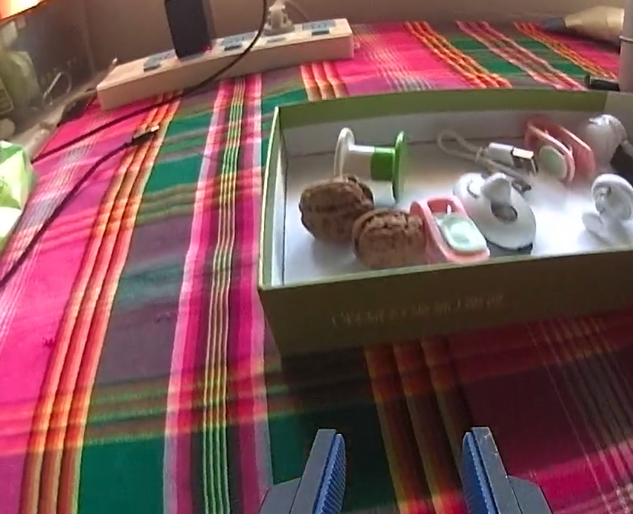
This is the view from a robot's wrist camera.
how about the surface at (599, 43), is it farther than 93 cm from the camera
No.
